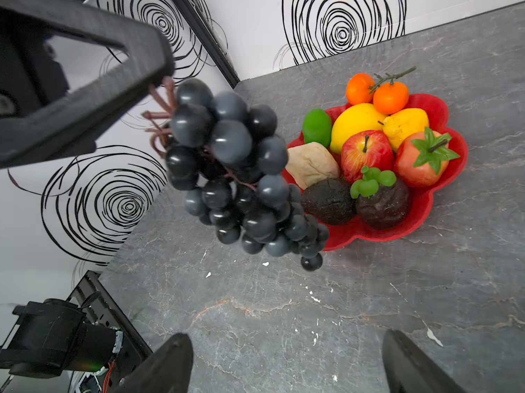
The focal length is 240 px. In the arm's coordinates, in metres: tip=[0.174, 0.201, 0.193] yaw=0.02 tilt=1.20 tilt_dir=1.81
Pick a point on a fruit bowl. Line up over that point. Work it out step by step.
Fruit bowl: pixel (428, 102)
Where the gripper would land: (381, 380)
Error right in the image ≈ 0.139 m
Error up in the image ≈ 0.271 m
Image right, in the arm's axes = (cos(yaw), sin(yaw)) = (cos(0.02), sin(0.02)) = (1.000, 0.020)
Image up, in the arm's axes = (-sin(yaw), cos(yaw)) = (-0.020, 1.000)
Move = error right × image right + error up × image up = 0.139 × (1.000, 0.020) + 0.271 × (-0.020, 1.000) = (0.134, 0.274) m
New position = tip + move = (0.174, 0.201) + (0.134, 0.274) = (0.308, 0.475) m
Distance to move = √(0.134² + 0.274²) = 0.305 m
Lined up already (within 0.02 m)? 0.305 ≥ 0.02, so no
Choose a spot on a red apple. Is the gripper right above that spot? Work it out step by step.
Red apple: pixel (367, 151)
Where the gripper would land: (381, 380)
Error right in the image ≈ 0.051 m (measured in the arm's xy plane; from this camera angle, the point appears left of the landing spot)
Error up in the image ≈ 0.211 m
Image right, in the arm's axes = (cos(yaw), sin(yaw)) = (cos(0.02), sin(0.02)) = (1.000, 0.020)
Image up, in the arm's axes = (-sin(yaw), cos(yaw)) = (-0.020, 1.000)
Move = error right × image right + error up × image up = 0.051 × (1.000, 0.020) + 0.211 × (-0.020, 1.000) = (0.047, 0.212) m
New position = tip + move = (0.174, 0.201) + (0.047, 0.212) = (0.221, 0.413) m
Distance to move = √(0.047² + 0.212²) = 0.217 m
Lined up (within 0.02 m)? 0.217 ≥ 0.02, so no
